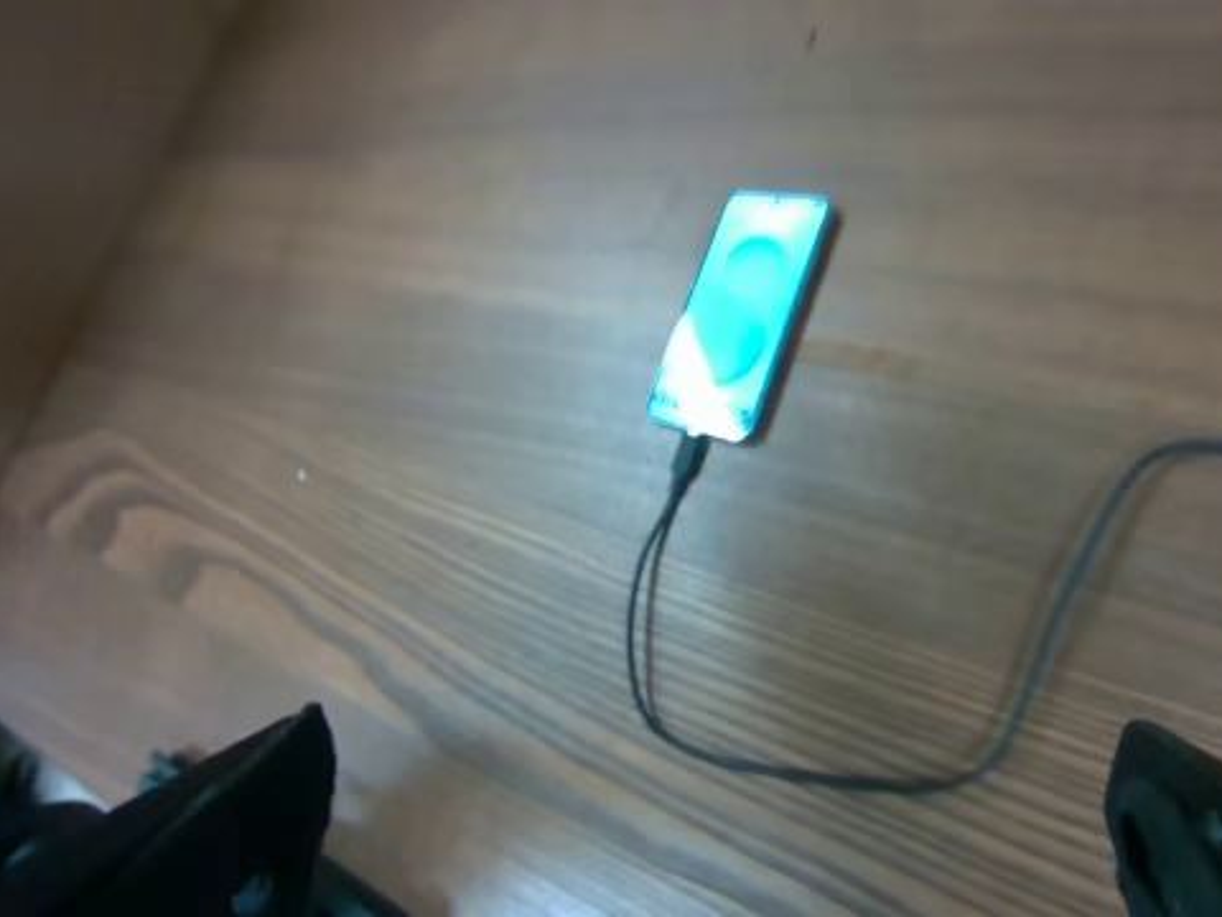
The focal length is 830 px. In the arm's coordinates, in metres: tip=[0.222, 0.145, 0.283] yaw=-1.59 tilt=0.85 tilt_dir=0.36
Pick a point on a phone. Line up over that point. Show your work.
Phone: at (754, 281)
Spot straight below the gripper: (989, 756)
Gap right in the image ≈ -0.102 m
Gap up in the image ≈ 0.251 m
Image right, in the arm's axes = (cos(yaw), sin(yaw)) = (cos(-1.59), sin(-1.59)) = (-0.019, -1.000)
Image up, in the arm's axes = (-sin(yaw), cos(yaw)) = (1.000, -0.019)
Move = gap right × image right + gap up × image up = -0.102 × (-0.019, -1.000) + 0.251 × (1.000, -0.019) = (0.253, 0.097) m
Goal = tip + move = (0.222, 0.145) + (0.253, 0.097) = (0.475, 0.242) m
Length of the move = √(0.253² + 0.097²) = 0.271 m
Lined up before the move (within 0.02 m)? 0.271 ≥ 0.02, so no
